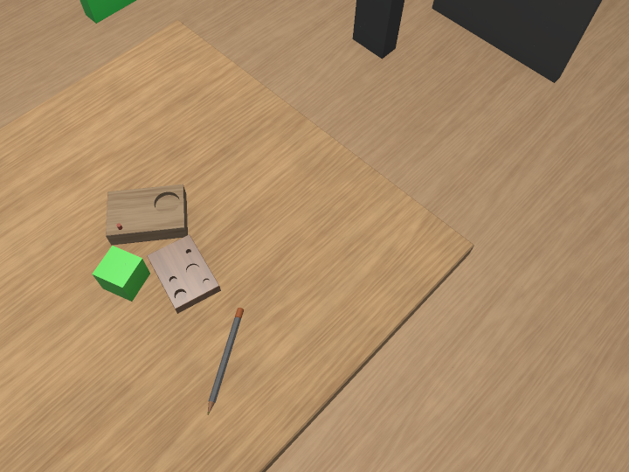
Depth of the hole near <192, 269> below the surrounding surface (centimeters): 0.4
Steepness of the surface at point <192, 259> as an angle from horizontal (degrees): 1
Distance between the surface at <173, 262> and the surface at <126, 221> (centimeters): 8.4
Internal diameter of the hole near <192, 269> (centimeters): 1.7
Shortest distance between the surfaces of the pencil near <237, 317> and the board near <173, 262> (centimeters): 3.4
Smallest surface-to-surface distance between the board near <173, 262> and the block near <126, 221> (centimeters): 0.6
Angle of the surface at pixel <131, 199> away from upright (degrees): 90
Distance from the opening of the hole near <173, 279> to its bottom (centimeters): 0.7
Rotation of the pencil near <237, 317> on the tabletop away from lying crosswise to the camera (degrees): 77
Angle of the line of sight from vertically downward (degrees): 29
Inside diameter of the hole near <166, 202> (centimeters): 3.3
